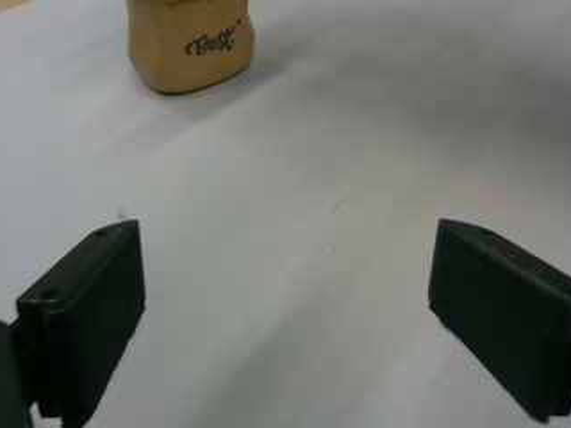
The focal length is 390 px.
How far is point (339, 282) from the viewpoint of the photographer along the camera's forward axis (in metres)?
0.172

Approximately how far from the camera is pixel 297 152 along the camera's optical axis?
0.221m

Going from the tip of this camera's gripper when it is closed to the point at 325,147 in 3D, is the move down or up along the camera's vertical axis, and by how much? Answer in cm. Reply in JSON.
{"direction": "up", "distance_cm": 4.5}

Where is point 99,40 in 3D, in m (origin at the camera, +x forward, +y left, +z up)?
(0.291, 0.147, 0.137)

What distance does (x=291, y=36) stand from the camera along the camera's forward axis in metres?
0.303

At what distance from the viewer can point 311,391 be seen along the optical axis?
0.143 meters

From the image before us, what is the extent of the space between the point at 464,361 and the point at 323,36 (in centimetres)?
25.0

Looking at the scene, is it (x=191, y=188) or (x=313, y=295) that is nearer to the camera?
(x=313, y=295)

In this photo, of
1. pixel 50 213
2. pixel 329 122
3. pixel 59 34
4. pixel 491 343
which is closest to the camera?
pixel 491 343

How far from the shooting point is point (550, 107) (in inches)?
10.18

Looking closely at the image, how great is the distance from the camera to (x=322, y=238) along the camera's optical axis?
7.32 inches

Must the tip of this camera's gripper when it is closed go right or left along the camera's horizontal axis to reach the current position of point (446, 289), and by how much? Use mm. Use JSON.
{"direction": "right", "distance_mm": 37}

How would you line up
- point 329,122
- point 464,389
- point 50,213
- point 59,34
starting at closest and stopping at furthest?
point 464,389
point 50,213
point 329,122
point 59,34

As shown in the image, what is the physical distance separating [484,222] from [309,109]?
0.119m

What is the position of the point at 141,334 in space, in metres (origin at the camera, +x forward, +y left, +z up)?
(0.152, 0.058, -0.049)

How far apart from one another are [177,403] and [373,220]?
0.120 metres

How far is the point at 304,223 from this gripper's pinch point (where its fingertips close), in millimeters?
78

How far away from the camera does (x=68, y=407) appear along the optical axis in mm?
65

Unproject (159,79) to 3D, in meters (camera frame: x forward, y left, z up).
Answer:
(0.235, 0.079, 0.084)

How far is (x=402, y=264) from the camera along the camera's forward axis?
0.180m

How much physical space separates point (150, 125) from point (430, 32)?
0.233 m

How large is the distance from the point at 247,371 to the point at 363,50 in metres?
0.245

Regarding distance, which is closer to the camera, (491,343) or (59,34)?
(491,343)

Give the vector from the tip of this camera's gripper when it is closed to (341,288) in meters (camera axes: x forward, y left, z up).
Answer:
(0.058, -0.022, -0.026)

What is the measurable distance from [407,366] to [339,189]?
9.1 centimetres

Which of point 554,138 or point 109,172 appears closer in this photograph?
point 109,172

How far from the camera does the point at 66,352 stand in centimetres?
6.3
